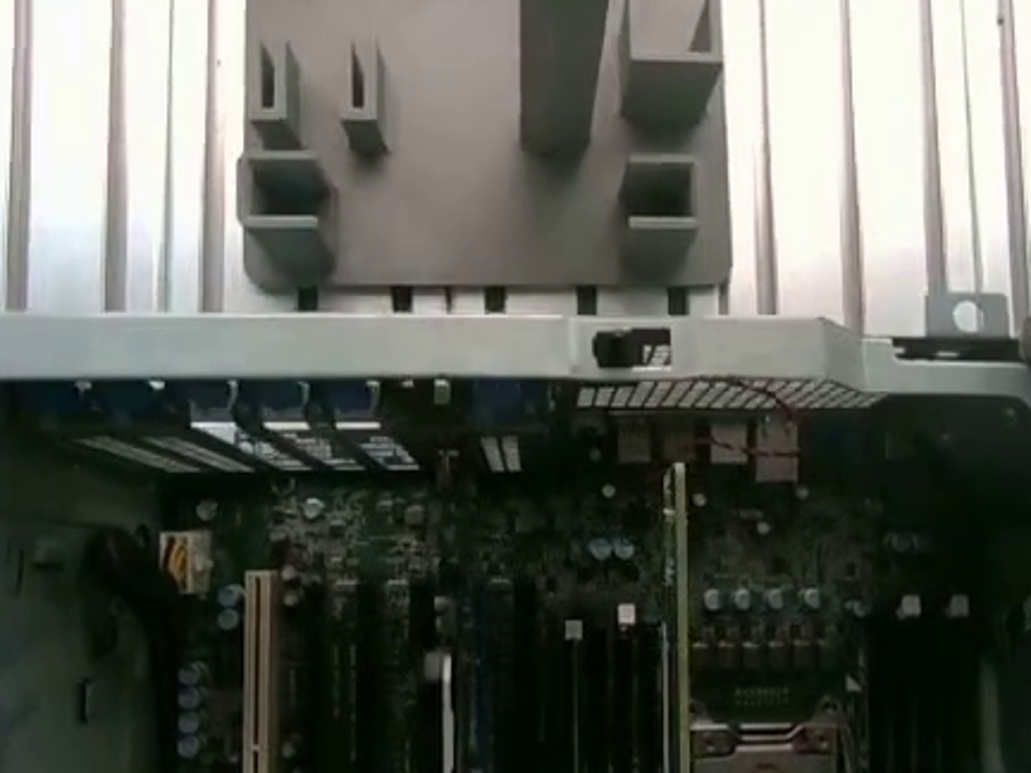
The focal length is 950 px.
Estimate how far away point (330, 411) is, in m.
0.27
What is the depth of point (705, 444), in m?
0.37
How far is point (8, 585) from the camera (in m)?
0.27
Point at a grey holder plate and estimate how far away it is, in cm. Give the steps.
Location: (428, 70)
Edge pixels: (249, 110), (721, 110)
Apparent size = 721 - 249 = 472 px
Actual size ≈ 19.9 cm
Distance = focal length · actual size / apparent size = 950 · 19.9 / 472 = 40.1 cm
